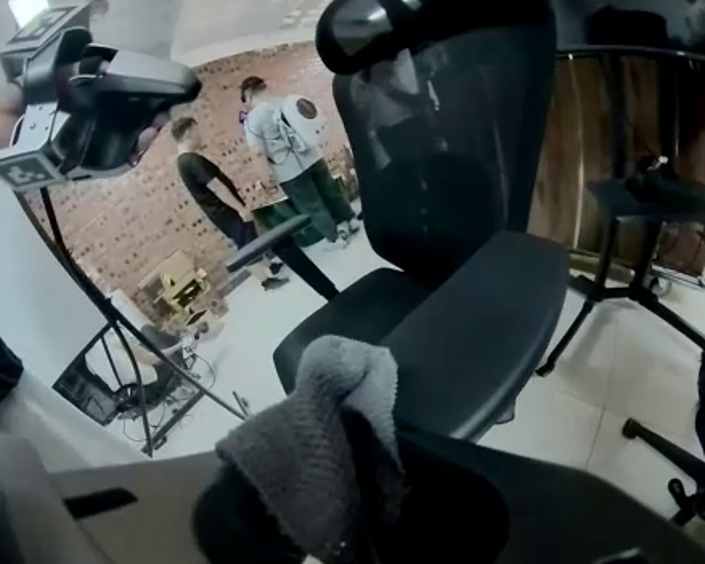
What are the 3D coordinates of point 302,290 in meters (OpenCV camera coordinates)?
(-0.430, 0.066, 2.064)

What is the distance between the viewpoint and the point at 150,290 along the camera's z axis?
6.284ft

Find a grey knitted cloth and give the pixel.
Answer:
[321,439]

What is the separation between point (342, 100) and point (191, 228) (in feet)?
8.354

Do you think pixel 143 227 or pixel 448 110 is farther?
pixel 143 227

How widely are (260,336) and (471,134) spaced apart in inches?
69.90

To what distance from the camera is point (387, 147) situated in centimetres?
51.1

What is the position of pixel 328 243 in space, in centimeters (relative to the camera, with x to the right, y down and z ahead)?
(-26.7, -43.0, 267.7)

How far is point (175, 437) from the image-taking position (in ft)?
3.996

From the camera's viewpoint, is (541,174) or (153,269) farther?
(153,269)

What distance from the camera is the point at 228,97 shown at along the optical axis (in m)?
2.420

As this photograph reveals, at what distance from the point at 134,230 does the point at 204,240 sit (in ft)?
2.528

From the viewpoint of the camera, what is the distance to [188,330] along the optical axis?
1.964 m

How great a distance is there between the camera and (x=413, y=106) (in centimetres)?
41.6

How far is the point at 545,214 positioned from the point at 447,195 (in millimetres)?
1015

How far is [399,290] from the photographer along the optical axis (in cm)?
66.6

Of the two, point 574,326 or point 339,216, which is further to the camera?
point 339,216

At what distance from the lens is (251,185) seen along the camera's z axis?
2758 mm
